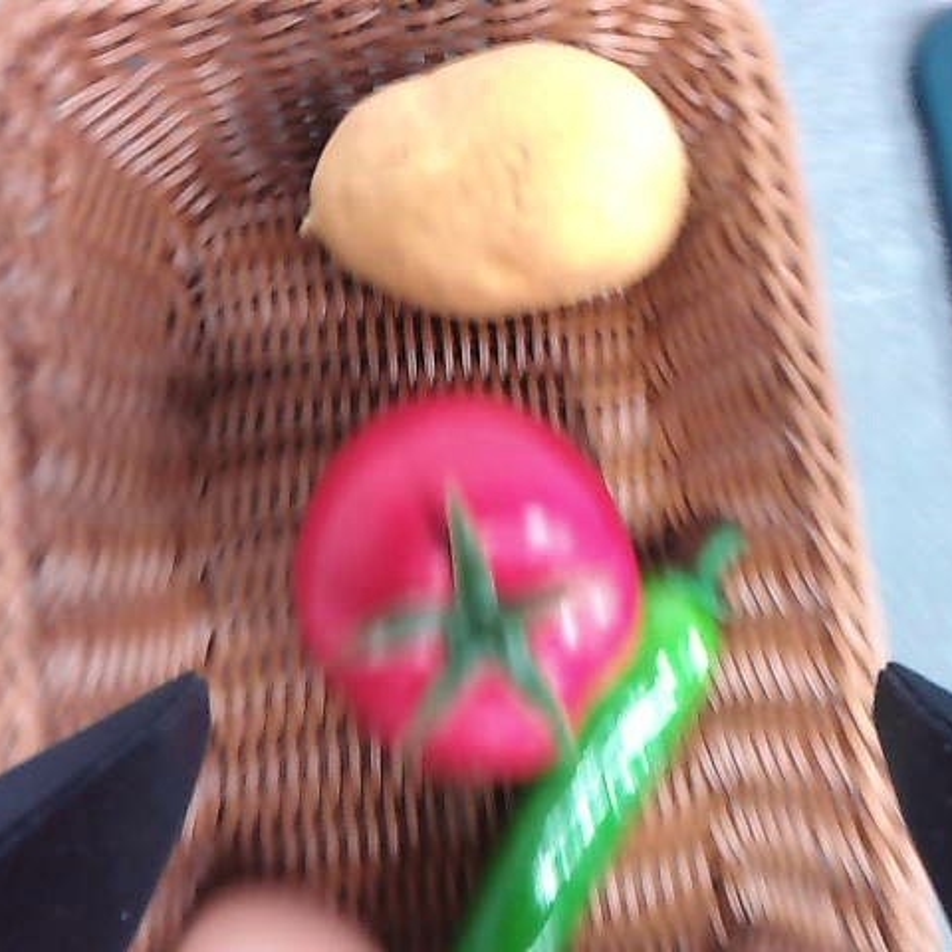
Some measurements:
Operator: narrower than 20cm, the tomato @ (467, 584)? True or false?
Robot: true
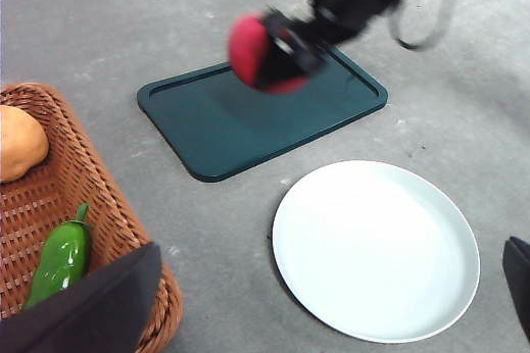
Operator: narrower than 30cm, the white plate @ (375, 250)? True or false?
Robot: true
